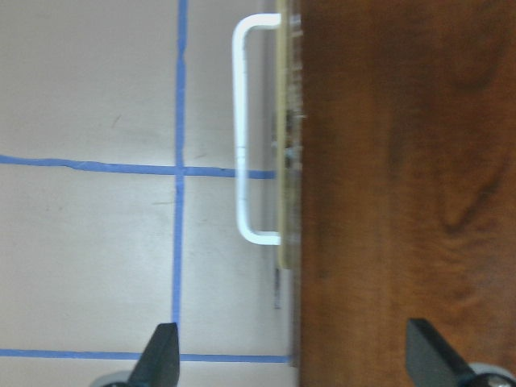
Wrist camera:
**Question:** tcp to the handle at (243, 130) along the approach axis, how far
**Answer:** 9 inches

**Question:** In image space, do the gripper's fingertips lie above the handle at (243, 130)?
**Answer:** no

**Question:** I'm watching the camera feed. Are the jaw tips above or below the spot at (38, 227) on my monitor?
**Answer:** below

